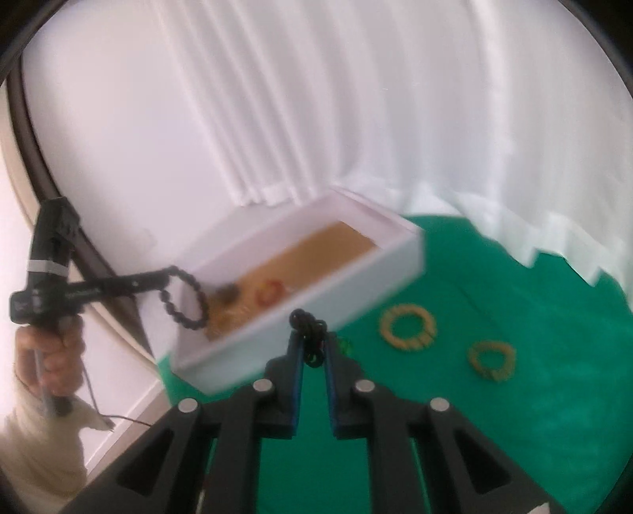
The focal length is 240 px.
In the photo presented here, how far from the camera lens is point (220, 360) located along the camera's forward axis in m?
0.360

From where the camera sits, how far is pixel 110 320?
636 millimetres

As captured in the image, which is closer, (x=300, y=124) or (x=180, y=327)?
(x=180, y=327)

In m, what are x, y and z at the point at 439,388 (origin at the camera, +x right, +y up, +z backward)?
(0.174, -0.160, -0.274)

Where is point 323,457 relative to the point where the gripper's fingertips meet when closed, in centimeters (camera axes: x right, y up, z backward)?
(1.3, -21.0, -12.6)

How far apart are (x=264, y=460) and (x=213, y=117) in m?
1.115

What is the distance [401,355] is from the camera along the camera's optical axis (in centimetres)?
33.5

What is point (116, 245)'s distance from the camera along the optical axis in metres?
0.767

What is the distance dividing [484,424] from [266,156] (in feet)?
3.216

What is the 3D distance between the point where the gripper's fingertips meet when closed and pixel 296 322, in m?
0.016

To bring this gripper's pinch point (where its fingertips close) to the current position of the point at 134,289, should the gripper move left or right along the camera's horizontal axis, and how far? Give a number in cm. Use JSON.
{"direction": "left", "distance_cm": 17.4}

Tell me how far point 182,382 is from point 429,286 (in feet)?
1.758

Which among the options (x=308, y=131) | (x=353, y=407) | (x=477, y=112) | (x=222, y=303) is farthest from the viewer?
(x=308, y=131)

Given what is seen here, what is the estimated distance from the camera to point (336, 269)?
0.528m

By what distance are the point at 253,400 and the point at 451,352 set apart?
335 mm

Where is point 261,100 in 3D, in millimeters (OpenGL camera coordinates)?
(-164, 550, -620)

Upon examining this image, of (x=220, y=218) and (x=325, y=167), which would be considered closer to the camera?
(x=325, y=167)

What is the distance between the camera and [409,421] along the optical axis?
6.5 cm

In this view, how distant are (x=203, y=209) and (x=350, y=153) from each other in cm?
74.2

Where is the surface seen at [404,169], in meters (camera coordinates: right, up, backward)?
(0.215, 0.243, -0.504)

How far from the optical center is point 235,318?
524mm

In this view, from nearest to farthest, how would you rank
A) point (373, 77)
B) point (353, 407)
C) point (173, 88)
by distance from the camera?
point (353, 407)
point (373, 77)
point (173, 88)

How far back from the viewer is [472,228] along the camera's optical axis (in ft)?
1.534

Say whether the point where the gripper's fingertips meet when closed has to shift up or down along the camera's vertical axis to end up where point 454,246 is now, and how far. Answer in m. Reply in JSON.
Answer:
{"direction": "up", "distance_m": 0.091}

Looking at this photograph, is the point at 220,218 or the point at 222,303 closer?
the point at 222,303

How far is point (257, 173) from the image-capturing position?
882 millimetres

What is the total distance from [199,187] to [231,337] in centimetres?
88.3
